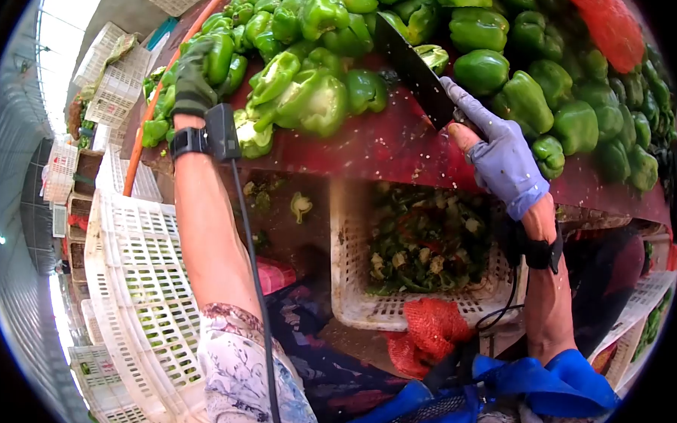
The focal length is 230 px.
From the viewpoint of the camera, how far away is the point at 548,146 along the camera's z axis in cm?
20.0

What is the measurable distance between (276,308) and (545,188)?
1.499ft

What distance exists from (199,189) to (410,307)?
1.159 ft

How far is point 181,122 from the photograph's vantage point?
8.81 inches

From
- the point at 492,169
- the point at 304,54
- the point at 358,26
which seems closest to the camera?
the point at 492,169

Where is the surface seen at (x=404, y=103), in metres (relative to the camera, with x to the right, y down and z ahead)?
(0.097, -0.158, 0.303)

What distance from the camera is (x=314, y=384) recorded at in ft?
1.189

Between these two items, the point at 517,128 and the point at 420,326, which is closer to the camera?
the point at 517,128

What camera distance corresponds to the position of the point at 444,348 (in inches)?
11.79

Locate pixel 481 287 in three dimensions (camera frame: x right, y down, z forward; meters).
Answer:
(0.352, 0.197, 0.473)

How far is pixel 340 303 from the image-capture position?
1.296ft

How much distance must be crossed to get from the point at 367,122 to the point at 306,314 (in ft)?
1.197

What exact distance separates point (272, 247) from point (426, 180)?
60.3 centimetres

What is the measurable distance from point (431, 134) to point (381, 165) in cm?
8.4

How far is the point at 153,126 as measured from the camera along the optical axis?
1.409 feet

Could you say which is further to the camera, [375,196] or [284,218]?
[284,218]

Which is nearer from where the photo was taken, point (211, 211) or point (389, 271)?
point (211, 211)

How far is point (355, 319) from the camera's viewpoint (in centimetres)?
38.3

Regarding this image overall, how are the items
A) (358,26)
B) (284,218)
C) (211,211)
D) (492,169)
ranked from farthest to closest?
(284,218) → (358,26) → (211,211) → (492,169)

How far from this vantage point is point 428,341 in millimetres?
306

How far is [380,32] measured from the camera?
0.278 meters

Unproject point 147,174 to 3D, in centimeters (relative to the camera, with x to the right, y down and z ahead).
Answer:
(-115.6, -19.3, 102.9)

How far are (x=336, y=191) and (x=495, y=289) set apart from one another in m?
0.406
